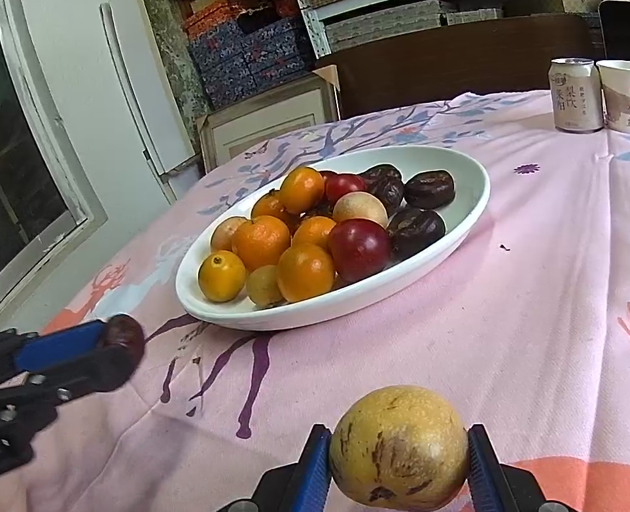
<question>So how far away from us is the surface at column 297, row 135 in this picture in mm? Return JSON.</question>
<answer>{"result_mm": 767}</answer>
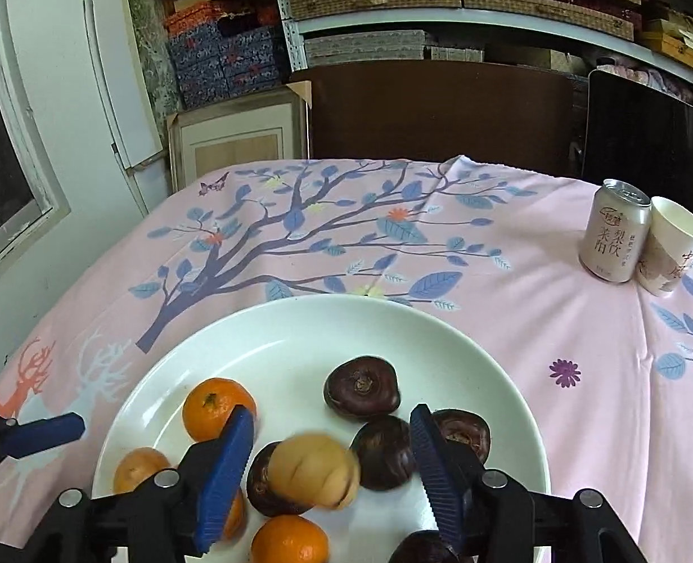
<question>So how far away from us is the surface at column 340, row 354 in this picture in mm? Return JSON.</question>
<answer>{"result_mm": 229}</answer>
